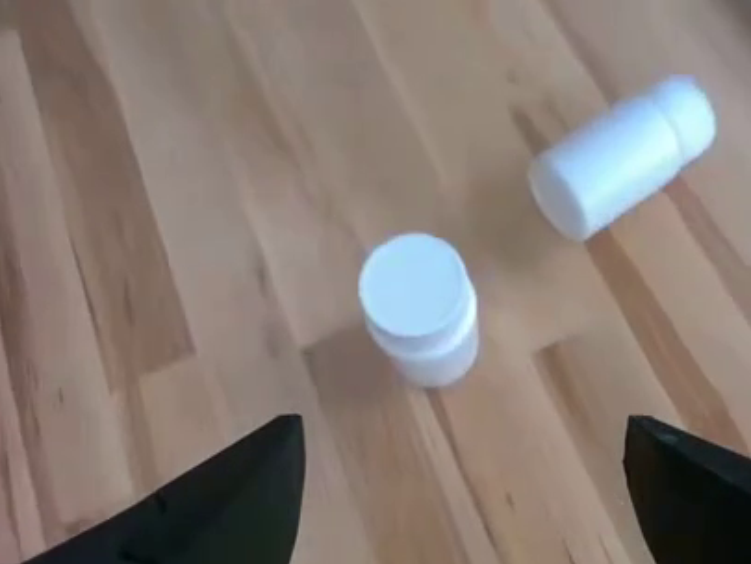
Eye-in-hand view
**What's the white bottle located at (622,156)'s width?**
~38 mm

